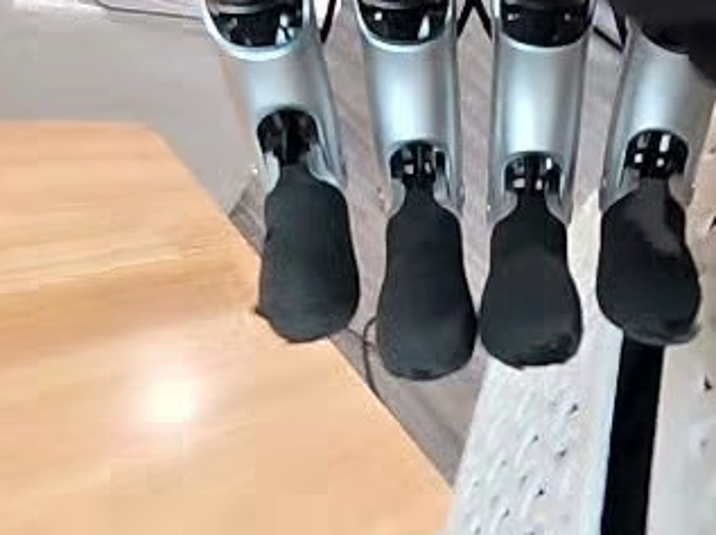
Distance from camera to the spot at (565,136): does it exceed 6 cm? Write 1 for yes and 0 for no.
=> 1
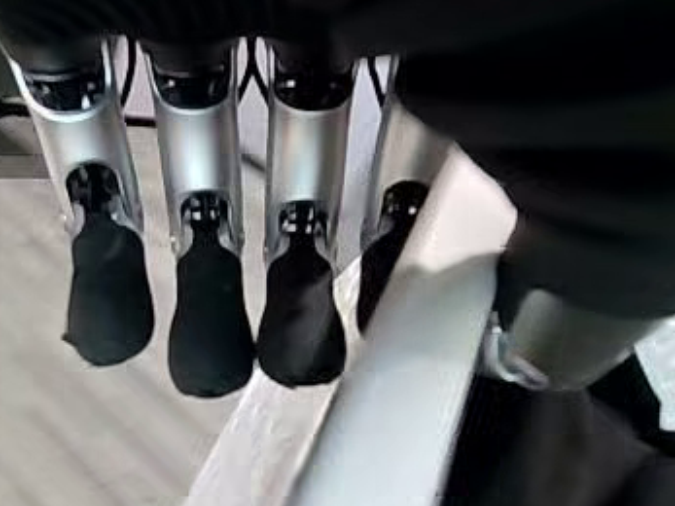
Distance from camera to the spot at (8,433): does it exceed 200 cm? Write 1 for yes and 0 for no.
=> 0
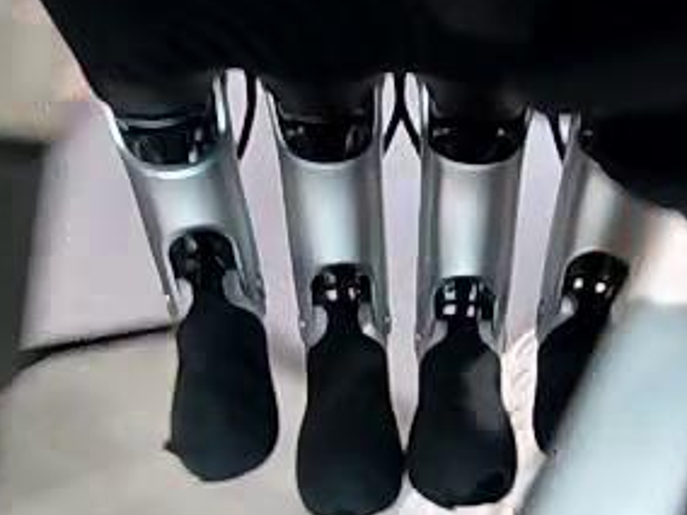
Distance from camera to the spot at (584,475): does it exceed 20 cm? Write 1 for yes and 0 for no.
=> 0
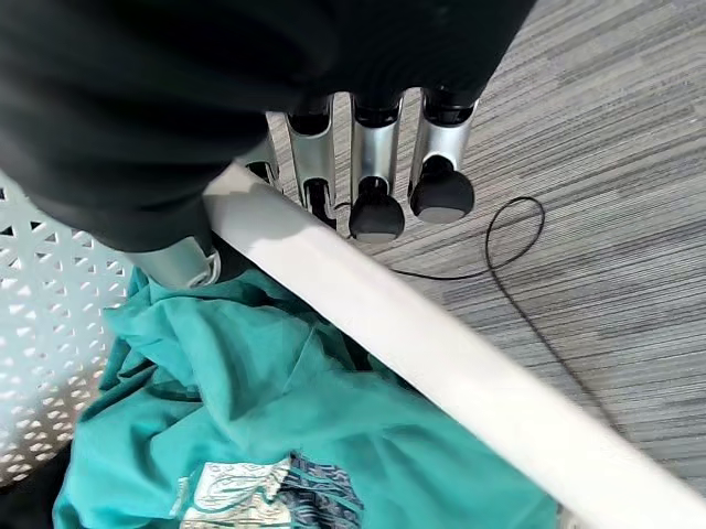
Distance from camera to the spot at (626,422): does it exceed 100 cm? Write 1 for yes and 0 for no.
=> 0
